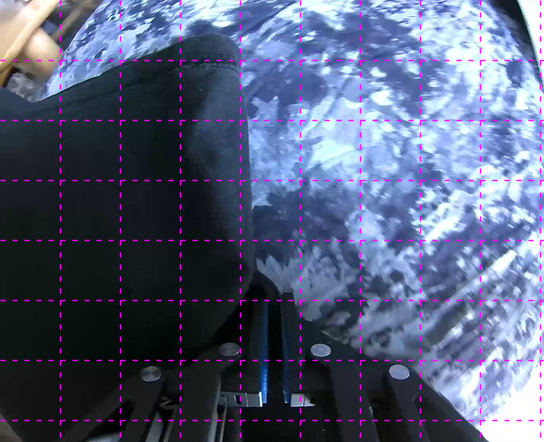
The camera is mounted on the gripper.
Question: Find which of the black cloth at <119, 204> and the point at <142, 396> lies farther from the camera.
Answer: black cloth at <119, 204>

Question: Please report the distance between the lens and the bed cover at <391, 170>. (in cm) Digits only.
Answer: 11.6

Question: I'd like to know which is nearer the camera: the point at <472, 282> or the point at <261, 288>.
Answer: point at <261, 288>

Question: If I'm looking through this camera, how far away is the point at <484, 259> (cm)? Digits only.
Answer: 11.7

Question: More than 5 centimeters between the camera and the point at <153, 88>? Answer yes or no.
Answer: Yes.

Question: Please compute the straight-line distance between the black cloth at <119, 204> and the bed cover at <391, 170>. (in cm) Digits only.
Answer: 13.3

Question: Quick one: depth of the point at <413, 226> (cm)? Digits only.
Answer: 11.6

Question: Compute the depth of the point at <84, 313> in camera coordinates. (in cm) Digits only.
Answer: 10.6

